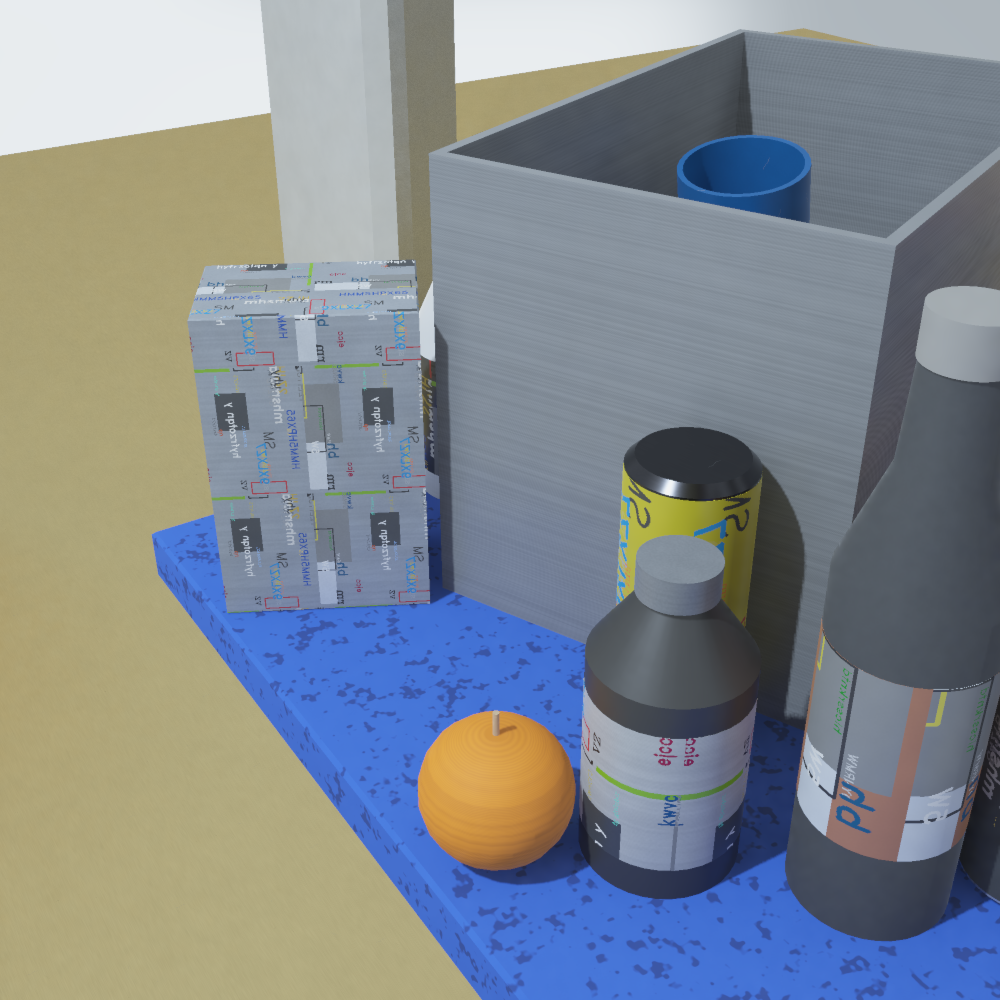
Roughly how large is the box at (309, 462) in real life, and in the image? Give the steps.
Real span ≈ 16.6 cm
Edge pixels: (300, 263), (317, 608)
Span in pixels = sqrt((317 - 300)^2 + (608 - 263)^2) = 345 px
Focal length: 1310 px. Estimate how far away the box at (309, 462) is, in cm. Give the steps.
Distance from the camera = focal length * real span / span in pixels = 1310 * 16.6 / 345 = 63.0 cm
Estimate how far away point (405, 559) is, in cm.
63.0
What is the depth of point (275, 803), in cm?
184.7
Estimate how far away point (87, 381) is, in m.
3.021
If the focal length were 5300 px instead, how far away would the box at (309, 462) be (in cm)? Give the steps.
Distance from the camera = focal length * real span / span in pixels = 5300 * 16.6 / 345 = 255.0 cm
